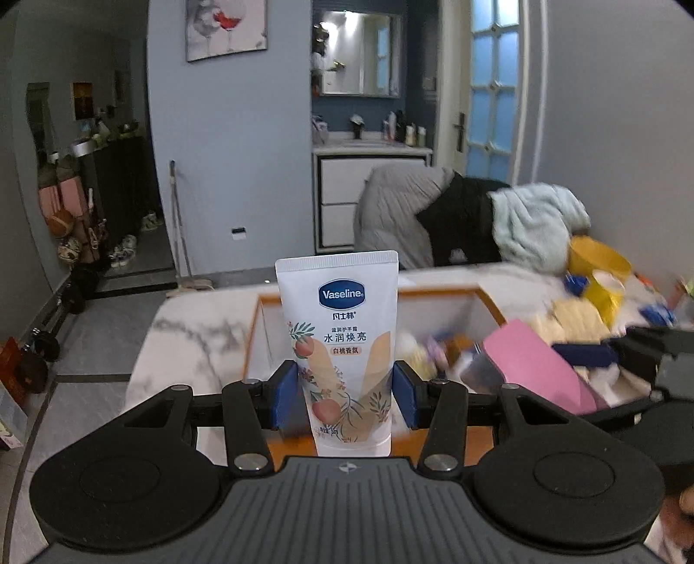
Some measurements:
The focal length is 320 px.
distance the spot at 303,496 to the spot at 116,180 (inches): 121
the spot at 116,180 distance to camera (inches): 85
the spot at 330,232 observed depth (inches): 75
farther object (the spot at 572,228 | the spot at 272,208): spot at 272,208
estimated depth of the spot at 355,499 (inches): 2
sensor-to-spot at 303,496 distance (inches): 2
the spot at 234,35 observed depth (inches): 45
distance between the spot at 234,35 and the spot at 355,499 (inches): 70
